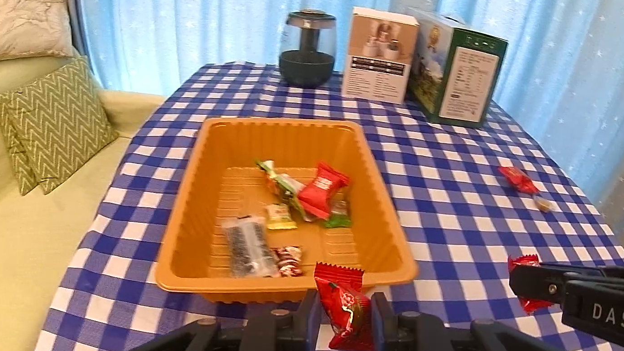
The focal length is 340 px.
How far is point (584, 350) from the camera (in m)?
0.297
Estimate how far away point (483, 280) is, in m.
0.364
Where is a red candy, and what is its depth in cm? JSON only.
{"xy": [317, 193], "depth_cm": 38.3}
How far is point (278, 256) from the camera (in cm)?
33.7
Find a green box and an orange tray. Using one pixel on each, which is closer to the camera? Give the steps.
Green box: at (458, 62), depth: about 56.2 cm
Orange tray: at (224, 184), depth: about 41.8 cm
Compare the depths: 41.8 < 56.2
Answer: orange tray
